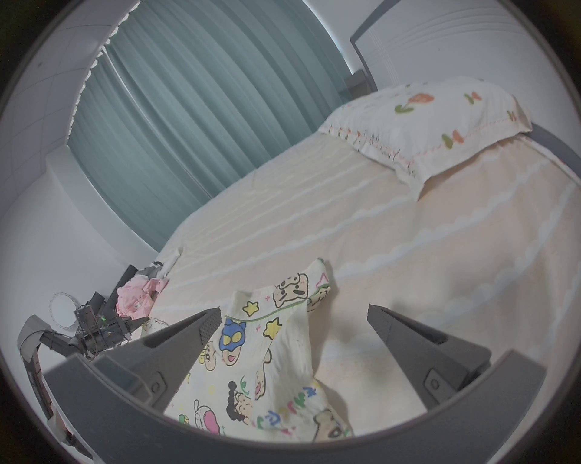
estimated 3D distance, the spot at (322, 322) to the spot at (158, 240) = 268 cm
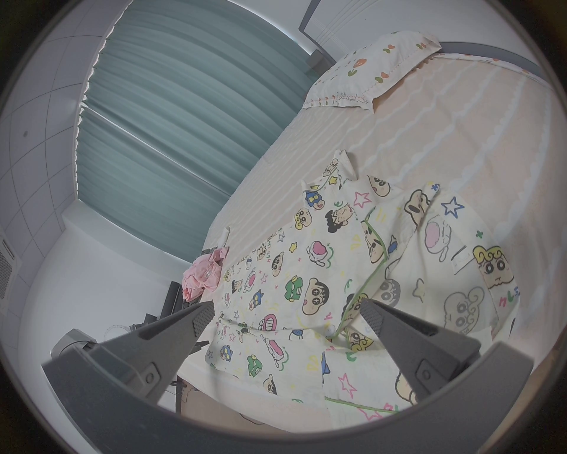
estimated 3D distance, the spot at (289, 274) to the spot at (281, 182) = 37 cm
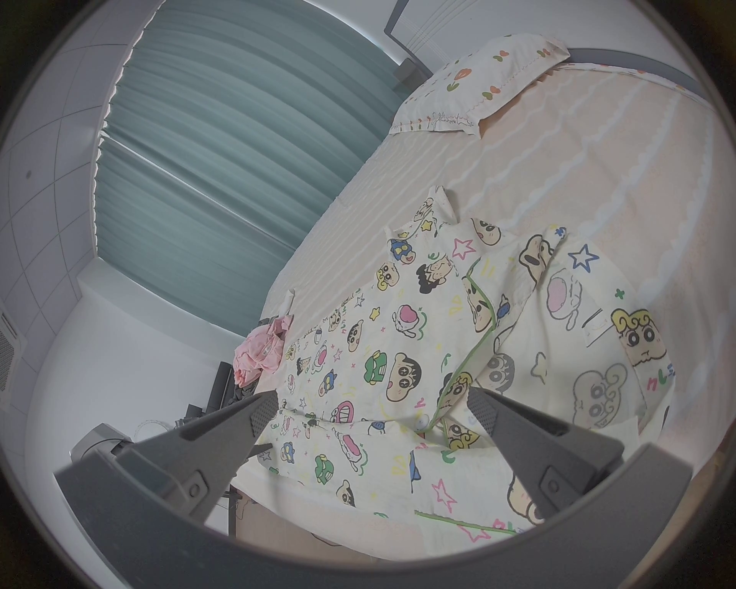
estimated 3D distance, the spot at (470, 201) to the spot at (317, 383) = 41 cm
